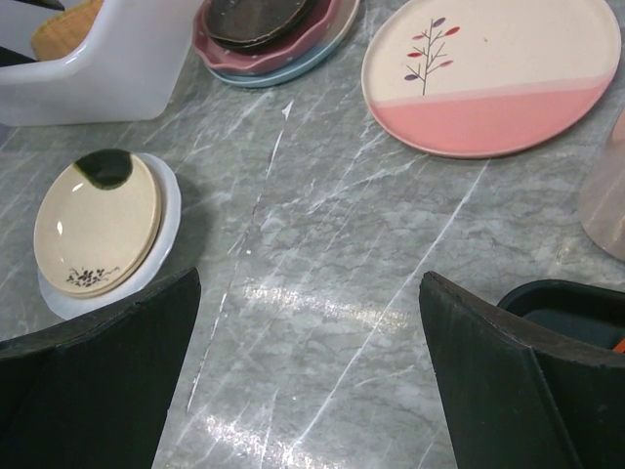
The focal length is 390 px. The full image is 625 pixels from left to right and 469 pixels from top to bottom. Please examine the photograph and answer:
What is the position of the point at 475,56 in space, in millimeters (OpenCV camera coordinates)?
(142, -160, 347)

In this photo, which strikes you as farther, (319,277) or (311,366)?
(319,277)

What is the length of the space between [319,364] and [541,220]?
0.201m

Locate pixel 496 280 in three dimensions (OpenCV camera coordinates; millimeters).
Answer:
(129, 35, 280)

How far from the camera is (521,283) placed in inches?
10.75

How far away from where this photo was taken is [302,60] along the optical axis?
410 millimetres

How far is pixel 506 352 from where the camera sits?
0.079 metres

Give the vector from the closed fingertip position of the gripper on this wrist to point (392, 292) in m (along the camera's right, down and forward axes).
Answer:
(0.062, 0.029, 0.154)

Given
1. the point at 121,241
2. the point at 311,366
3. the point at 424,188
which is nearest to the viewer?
the point at 311,366

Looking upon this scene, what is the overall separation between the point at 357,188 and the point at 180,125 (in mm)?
252

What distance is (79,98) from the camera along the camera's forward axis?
1.480 feet

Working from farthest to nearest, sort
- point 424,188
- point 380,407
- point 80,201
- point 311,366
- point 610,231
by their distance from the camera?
point 80,201 > point 424,188 > point 311,366 > point 380,407 > point 610,231

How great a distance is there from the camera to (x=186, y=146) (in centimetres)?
44.9

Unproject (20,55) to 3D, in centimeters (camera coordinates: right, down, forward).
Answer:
(-40.0, -23.7, 50.8)

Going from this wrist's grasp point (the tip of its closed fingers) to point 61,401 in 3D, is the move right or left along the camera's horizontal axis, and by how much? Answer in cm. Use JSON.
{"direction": "left", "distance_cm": 4.4}

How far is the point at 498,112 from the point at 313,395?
274 mm

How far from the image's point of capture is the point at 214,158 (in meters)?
0.425

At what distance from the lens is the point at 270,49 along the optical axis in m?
0.411

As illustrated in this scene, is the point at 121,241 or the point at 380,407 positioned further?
the point at 121,241

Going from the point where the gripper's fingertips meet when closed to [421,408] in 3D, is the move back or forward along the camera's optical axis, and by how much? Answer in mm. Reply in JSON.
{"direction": "forward", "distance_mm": 117}

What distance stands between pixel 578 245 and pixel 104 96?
0.502 m

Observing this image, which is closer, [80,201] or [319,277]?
[319,277]

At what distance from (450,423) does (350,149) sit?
288 mm

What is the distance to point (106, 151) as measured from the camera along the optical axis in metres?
0.403

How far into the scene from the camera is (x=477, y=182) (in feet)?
1.024

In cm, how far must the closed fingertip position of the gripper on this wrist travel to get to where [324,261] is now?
18.4

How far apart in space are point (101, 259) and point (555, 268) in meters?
0.403
